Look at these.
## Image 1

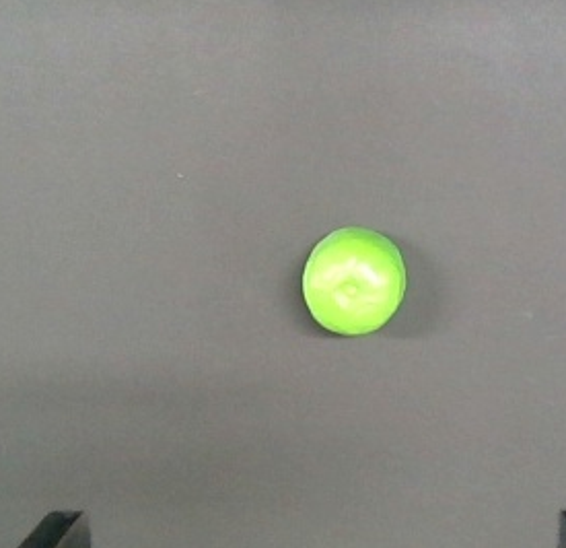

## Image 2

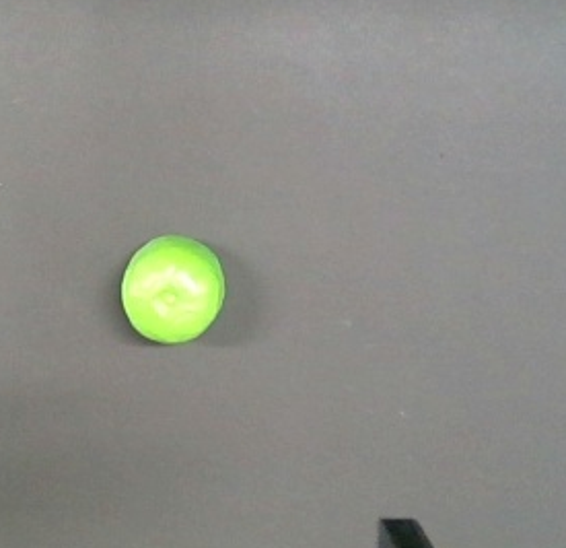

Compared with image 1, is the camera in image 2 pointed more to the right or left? Right
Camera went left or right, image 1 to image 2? Right
